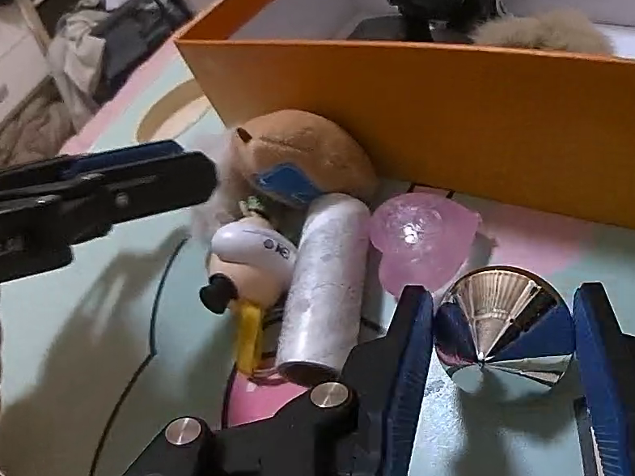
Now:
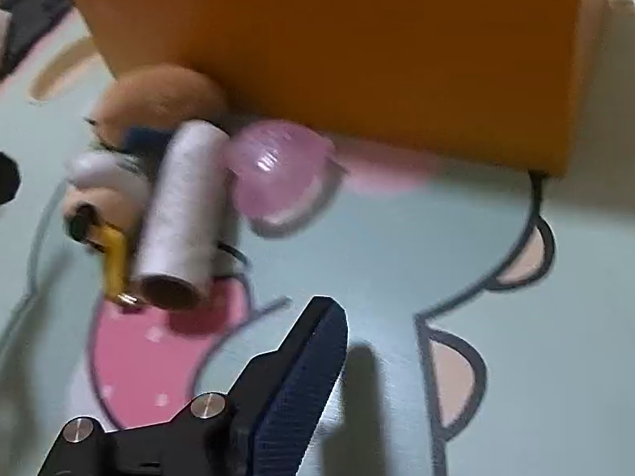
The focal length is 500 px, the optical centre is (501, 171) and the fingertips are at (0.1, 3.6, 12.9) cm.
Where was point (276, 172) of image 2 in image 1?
[421, 248]
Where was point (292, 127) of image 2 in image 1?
[437, 200]
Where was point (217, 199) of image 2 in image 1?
[359, 277]
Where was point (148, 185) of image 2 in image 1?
[289, 265]
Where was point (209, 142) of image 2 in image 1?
[348, 216]
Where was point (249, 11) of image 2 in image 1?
[383, 75]
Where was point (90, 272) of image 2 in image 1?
[221, 341]
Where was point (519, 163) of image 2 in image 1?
out of view
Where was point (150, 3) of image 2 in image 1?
[267, 63]
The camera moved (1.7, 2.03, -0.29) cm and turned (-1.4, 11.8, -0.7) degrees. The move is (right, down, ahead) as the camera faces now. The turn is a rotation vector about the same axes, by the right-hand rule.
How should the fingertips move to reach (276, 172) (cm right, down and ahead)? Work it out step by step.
Same point in image 1: (421, 248)
Lens distortion: large, but it has little effect on this depth
Without the rotation = (421, 248) rotated by (1.4, -11.8, 0.7) degrees = (310, 238)
Disparity in y = 238 - 172 = 66 px
Pixels from centre = 238 - 171 = 67 px
Depth = (focal length · move down - pixels from centre · move ahead) / disparity = (500 · 2.03 - 67 · (-0.29)) / 66 = (1015 - (-19.43)) / 66 = 1034.43 / 66 = 15.7 cm
Right of the camera ≈ -7.6 cm
Down from the camera ≈ 0.0 cm
From the fingertips = (right, down, depth) - fingertips = (-7.6, 0.0, 15.7) - (0.1, 3.6, 12.9) = (-7.7, -3.6, 2.8) cm
Between the fingers? no
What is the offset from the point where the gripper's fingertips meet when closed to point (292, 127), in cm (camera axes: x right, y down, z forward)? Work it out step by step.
Same point in image 1: (437, 200)
Lens distortion: large, but it has little effect on this depth
Without the rotation = (437, 200) rotated by (1.4, -11.8, 0.7) degrees = (328, 187)
Disparity in y = 187 - 127 = 60 px
Pixels from centre = 187 - 171 = 16 px
Depth = (focal length · move down - pixels from centre · move ahead) / disparity = (500 · 2.03 - 16 · (-0.29)) / 60 = (1015 - (-4.64)) / 60 = 1019.64 / 60 = 17.0 cm
Right of the camera ≈ -7.6 cm
Down from the camera ≈ -1.6 cm
From the fingertips = (right, down, depth) - fingertips = (-7.6, -1.6, 17.0) - (0.1, 3.6, 12.9) = (-7.7, -5.2, 4.1) cm
Between the fingers? no
